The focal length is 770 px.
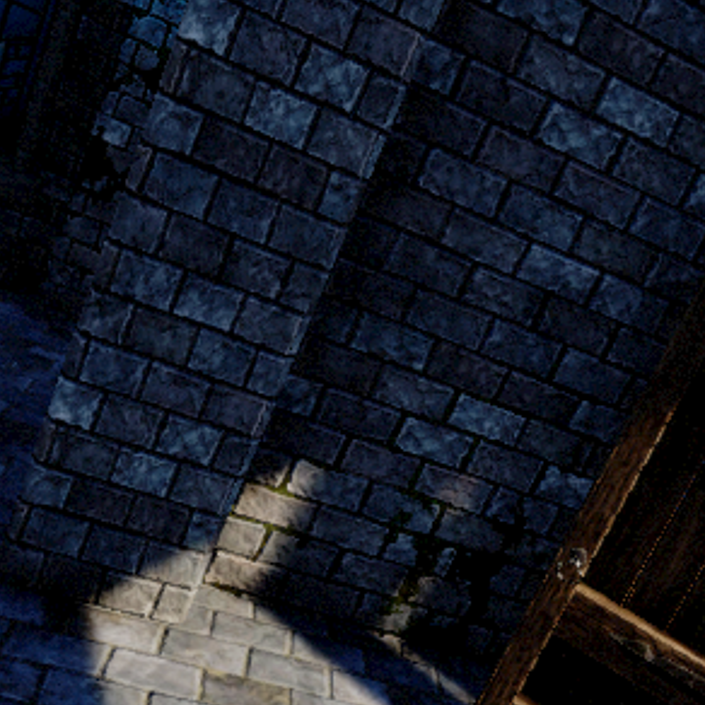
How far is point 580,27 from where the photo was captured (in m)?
3.01

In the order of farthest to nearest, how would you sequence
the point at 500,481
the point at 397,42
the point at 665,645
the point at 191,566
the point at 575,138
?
the point at 500,481 > the point at 191,566 > the point at 575,138 > the point at 665,645 > the point at 397,42

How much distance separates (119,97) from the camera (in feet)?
18.3

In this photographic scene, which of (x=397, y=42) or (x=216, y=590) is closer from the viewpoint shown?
(x=397, y=42)

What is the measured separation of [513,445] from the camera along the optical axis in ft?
11.8

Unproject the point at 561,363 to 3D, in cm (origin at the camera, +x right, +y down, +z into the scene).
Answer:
(97, 5, 348)

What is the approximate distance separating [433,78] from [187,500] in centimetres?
198

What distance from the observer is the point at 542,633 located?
3.08 metres

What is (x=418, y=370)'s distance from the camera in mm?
3451

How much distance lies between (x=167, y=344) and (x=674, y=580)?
2.17 metres

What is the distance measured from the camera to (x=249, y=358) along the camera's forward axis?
3073mm

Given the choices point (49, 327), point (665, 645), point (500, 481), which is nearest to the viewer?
point (665, 645)

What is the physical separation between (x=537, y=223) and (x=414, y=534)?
1.59 m

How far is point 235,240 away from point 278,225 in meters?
0.17

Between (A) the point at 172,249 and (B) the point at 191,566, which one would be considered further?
(B) the point at 191,566

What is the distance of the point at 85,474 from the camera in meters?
3.19

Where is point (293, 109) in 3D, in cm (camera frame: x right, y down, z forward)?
(-20, -87, 278)

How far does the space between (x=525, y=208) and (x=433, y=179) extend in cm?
42

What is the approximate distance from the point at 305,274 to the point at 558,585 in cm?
159

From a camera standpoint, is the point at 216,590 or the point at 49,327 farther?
the point at 49,327

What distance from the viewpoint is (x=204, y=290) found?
117 inches

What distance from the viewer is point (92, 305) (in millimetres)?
2973

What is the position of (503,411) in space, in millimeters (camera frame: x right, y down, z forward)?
(715, 270, 3541)
